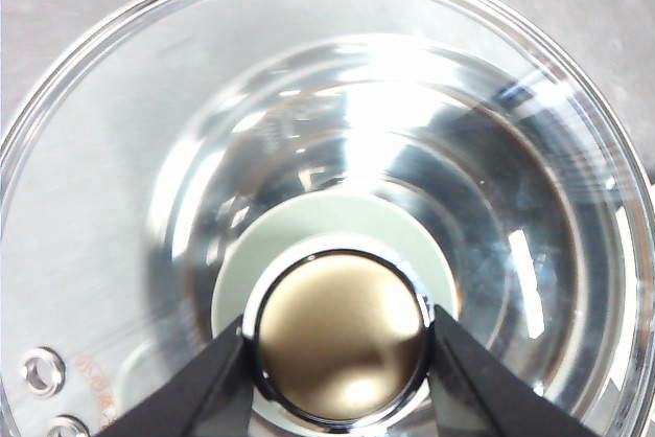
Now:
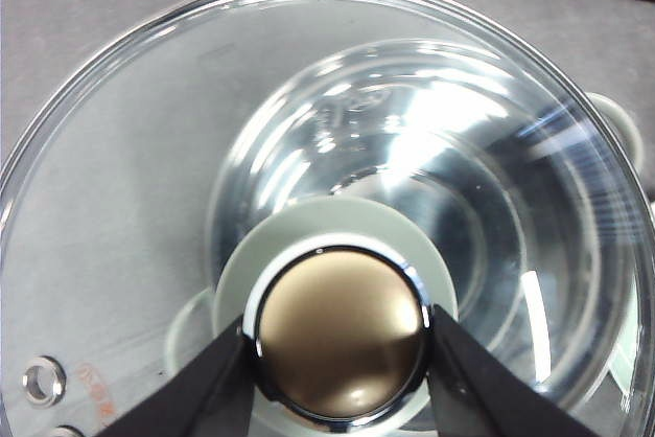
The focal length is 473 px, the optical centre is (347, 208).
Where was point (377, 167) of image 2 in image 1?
[337, 177]
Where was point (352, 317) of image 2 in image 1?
moved
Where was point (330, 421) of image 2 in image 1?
moved
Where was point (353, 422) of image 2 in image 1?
moved
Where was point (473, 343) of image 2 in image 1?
on the gripper
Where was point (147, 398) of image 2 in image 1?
on the gripper
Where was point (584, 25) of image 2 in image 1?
out of view
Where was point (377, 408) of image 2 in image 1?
moved
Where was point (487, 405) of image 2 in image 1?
on the gripper
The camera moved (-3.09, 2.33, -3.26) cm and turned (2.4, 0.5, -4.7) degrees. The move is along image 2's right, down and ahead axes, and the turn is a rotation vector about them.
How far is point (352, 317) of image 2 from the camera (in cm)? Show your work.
Match in image 1: it moved, so can't triangulate
Estimated depth ≈ 10.8 cm
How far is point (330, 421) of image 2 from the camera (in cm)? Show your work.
Match in image 1: it moved, so can't triangulate
Estimated depth ≈ 10.6 cm
